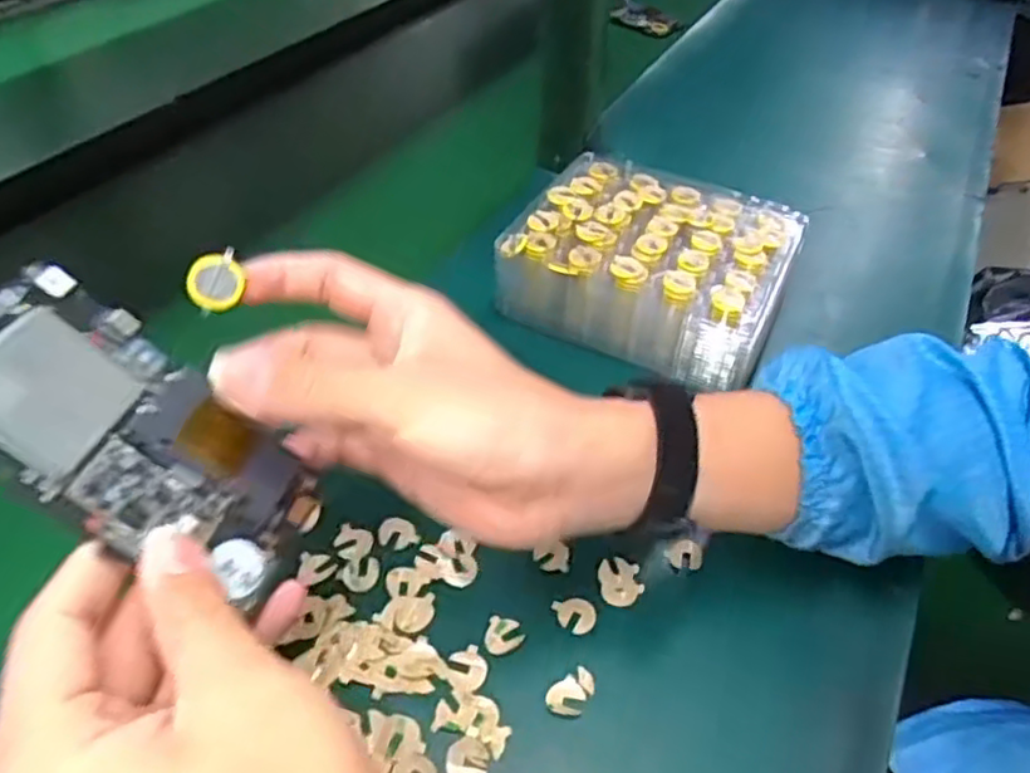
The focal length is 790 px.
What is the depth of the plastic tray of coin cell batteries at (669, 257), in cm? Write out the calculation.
Edges: (499, 235), (767, 337)
Real size ≈ 19.4 cm
Size in pixels = √((767 - 499)² + (337 - 235)²) = 287 px
Distance = focal length · real size / size in pixels = 790 · 19.4 / 287 = 53.4 cm
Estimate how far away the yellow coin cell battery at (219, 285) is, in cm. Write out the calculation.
Edges: (215, 253), (215, 313)
Real size ≈ 2.4 cm
Size in pixels = 313 - 253 = 60 px
Distance = focal length · real size / size in pixels = 790 · 2.4 / 60 = 31.6 cm
